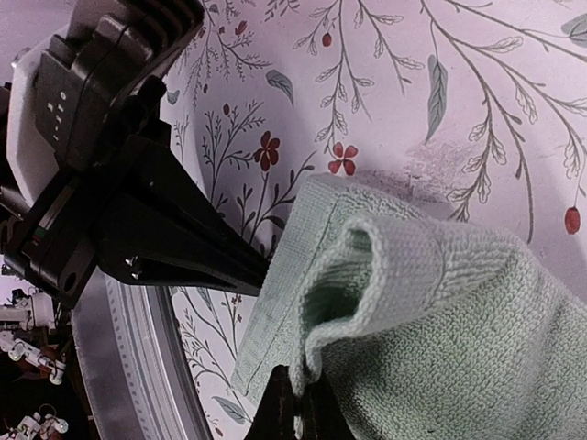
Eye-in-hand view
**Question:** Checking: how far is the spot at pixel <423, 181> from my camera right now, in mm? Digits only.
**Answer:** 105

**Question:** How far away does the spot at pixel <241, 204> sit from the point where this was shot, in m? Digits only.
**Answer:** 0.168

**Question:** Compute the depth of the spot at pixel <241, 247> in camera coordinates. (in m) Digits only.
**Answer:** 0.130

